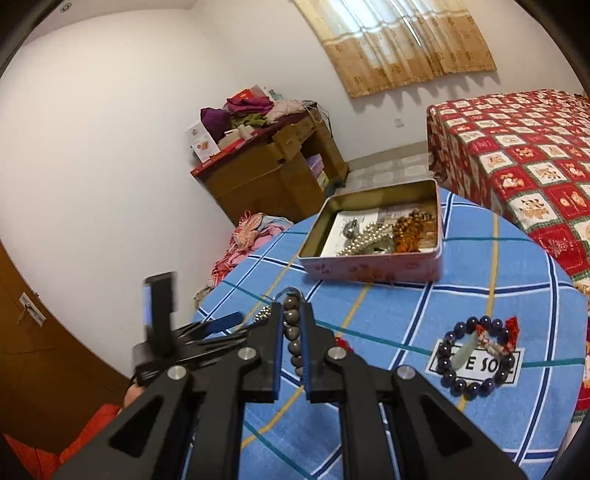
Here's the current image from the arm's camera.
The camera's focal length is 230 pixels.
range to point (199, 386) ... 0.062 m
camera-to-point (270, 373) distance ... 0.069 m
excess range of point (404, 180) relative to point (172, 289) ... 1.351 m
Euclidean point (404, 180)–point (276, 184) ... 1.047 m
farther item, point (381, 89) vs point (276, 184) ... Point (381, 89)
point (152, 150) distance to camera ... 1.087 m
